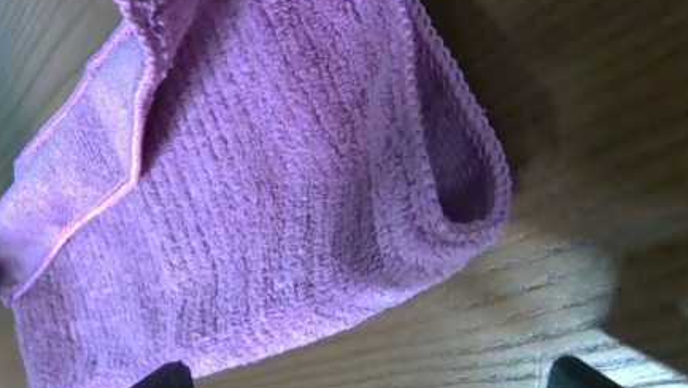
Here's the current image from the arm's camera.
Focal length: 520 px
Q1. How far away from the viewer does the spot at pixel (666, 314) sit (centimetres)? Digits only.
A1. 9.2

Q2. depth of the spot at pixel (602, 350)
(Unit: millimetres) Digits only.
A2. 100

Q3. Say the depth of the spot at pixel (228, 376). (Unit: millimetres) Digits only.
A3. 192

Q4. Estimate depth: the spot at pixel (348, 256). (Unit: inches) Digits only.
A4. 4.8

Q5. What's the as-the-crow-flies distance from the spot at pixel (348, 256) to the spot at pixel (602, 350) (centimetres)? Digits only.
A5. 5.8

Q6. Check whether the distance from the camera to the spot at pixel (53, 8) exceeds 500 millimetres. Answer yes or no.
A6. No.

